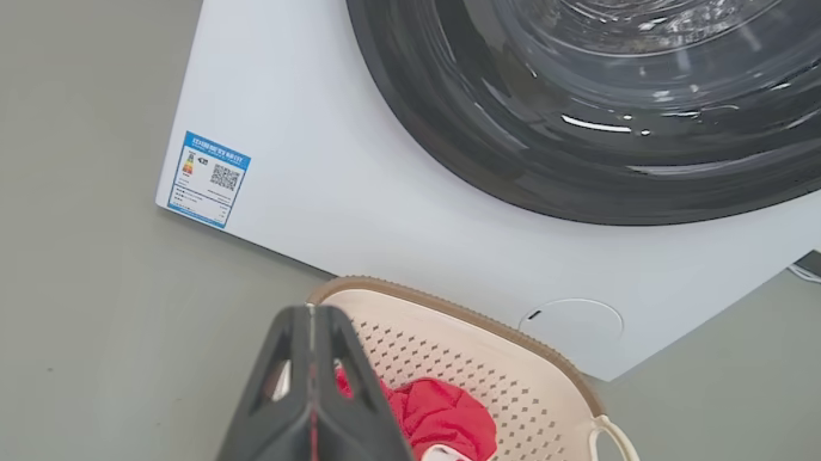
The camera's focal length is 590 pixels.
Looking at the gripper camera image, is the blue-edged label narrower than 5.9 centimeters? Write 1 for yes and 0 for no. 0
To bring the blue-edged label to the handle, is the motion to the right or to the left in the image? right
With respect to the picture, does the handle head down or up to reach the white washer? up
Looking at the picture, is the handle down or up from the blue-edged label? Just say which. down
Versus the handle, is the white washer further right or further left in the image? left
